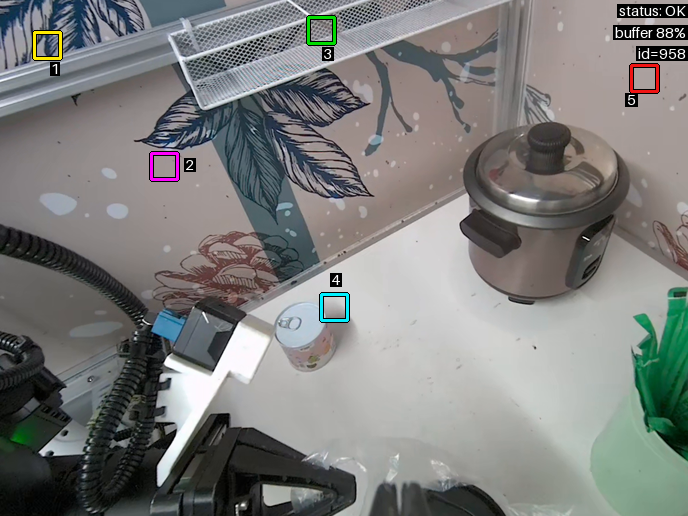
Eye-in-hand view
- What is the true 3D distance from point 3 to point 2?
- 27.2 cm
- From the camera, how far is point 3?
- 51.1 cm
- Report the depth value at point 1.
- 47.1 cm
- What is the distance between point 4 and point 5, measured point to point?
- 56.3 cm
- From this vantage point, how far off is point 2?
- 58.1 cm
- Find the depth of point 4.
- 64.1 cm
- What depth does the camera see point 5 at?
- 51.7 cm
